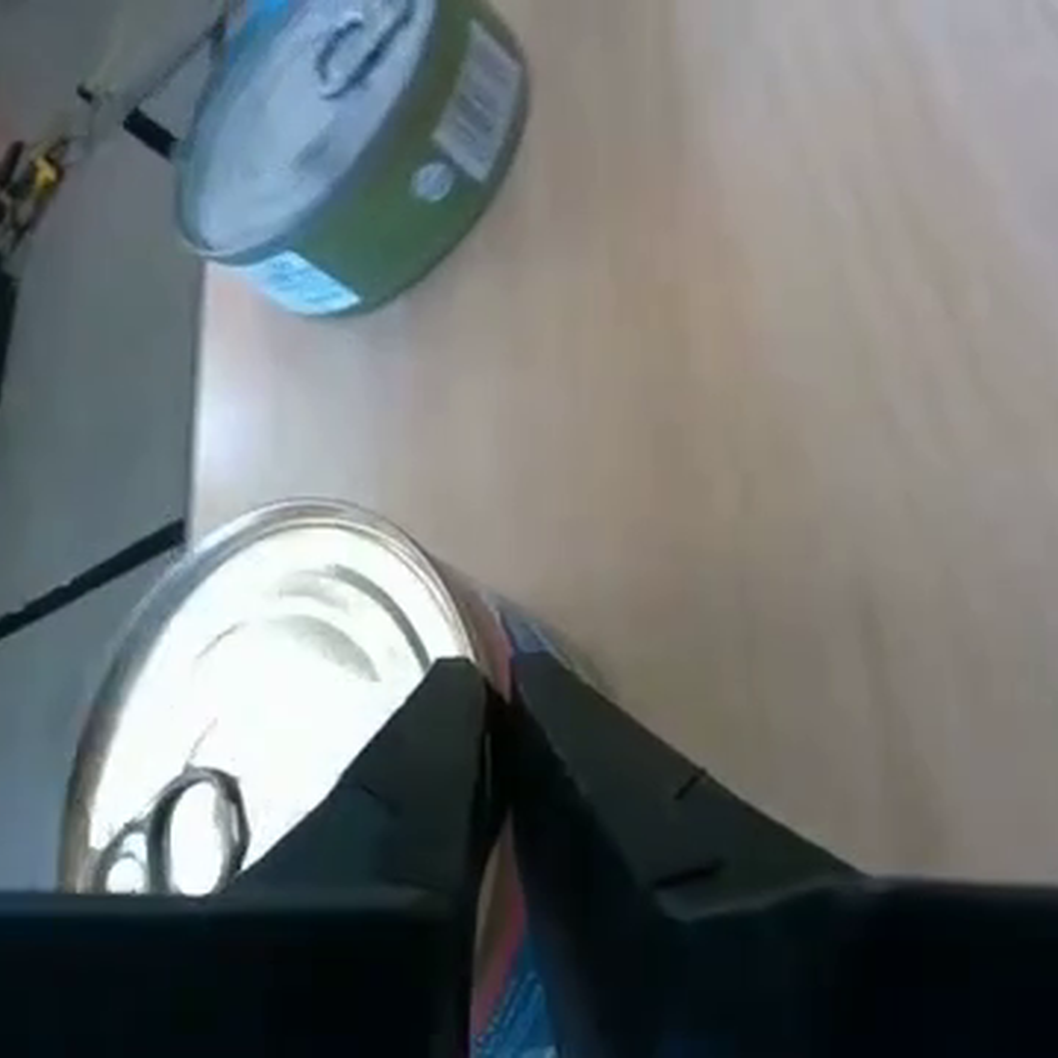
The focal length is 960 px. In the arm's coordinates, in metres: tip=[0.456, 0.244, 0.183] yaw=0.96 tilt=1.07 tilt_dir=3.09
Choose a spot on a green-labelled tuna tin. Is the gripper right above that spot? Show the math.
Green-labelled tuna tin: at (351, 145)
Spot straight below the gripper: (678, 766)
Error right in the picture ≈ -0.034 m
Error up in the picture ≈ 0.123 m
Picture right, in the arm's axes = (cos(yaw), sin(yaw)) = (cos(0.96), sin(0.96)) = (0.574, 0.819)
Picture up, in the arm's axes = (-sin(yaw), cos(yaw)) = (-0.819, 0.574)
Move = error right · picture right + error up · picture up = -0.034 · (0.574, 0.819) + 0.123 · (-0.819, 0.574) = (-0.120, 0.043) m
Goal = tip + move = (0.456, 0.244) + (-0.120, 0.043) = (0.336, 0.287) m
Distance to move = √((-0.120)² + 0.043²) = 0.127 m
Lined up (within 0.02 m)? 0.127 ≥ 0.02, so no
